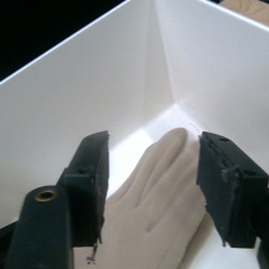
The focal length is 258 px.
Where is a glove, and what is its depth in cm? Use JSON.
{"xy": [157, 195], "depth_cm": 21.9}
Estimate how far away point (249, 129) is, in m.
0.203
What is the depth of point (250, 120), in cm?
19.3
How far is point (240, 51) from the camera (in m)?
0.158
